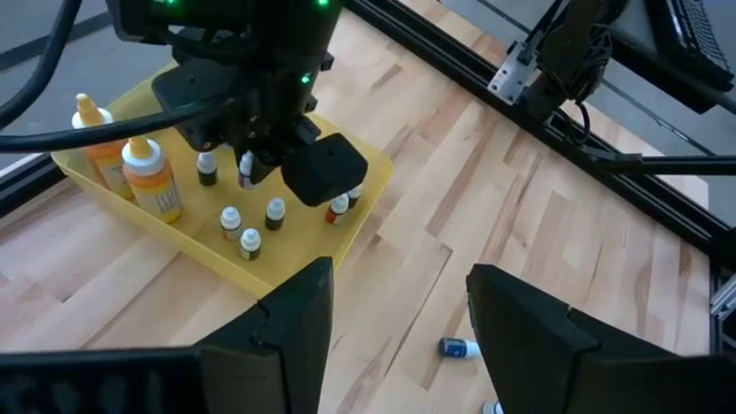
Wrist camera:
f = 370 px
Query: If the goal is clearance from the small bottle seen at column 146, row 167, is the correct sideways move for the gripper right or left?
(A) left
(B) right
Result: (B) right
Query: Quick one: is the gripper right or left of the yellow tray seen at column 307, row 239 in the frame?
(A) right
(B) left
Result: (A) right
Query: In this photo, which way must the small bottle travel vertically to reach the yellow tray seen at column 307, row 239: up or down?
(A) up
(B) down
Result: (B) down
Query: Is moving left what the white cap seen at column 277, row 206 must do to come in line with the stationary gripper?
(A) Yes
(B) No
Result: (B) No
